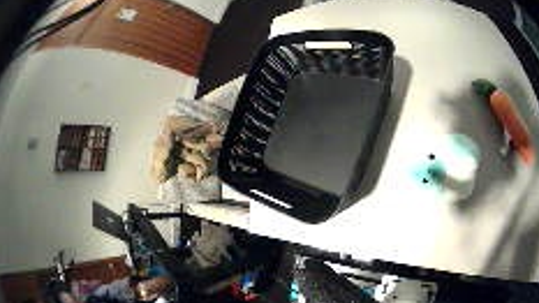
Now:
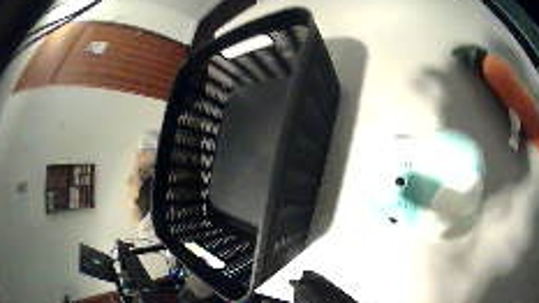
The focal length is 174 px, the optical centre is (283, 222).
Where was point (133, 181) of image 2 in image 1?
[162, 143]
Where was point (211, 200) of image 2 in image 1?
[265, 161]
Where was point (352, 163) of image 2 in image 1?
[394, 147]
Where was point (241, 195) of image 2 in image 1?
[296, 160]
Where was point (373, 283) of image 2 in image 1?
[401, 236]
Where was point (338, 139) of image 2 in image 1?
[385, 129]
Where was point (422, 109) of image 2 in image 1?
[445, 119]
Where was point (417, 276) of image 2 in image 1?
[432, 233]
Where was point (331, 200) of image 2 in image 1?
[376, 171]
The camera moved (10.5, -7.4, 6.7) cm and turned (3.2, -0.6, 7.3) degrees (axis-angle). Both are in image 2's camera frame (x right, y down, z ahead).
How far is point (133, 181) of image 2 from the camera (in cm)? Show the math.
In image 1: (162, 143)
Lens distortion: too large to triangulate
Estimated depth ~ 72.7 cm
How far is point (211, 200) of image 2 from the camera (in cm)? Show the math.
In image 1: (265, 161)
Lens distortion: small
With the camera's turn undone = (265, 161) rotated by (-3.2, 0.6, -7.3) degrees = (260, 174)
Shift in x = 260 - 211 = 49 px
Pixels from centre = 260 - 283 = -23 px
Depth = (focal length * move right - pixels from centre * move ahead) / shift = (174 * 10.5 - (-23) * 6.7) / 49 = (1827 - (-154.1)) / 49 = 1981.1 / 49 = 40.4 cm
